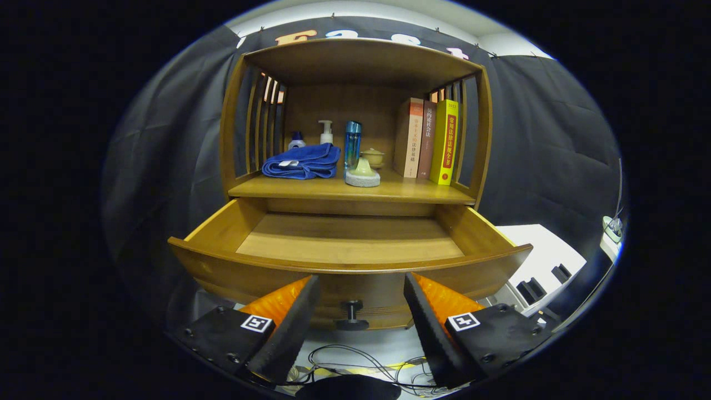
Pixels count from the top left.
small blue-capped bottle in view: yes
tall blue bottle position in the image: [352, 143]
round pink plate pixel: round pink plate not visible
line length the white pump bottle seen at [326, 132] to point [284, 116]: 187 mm
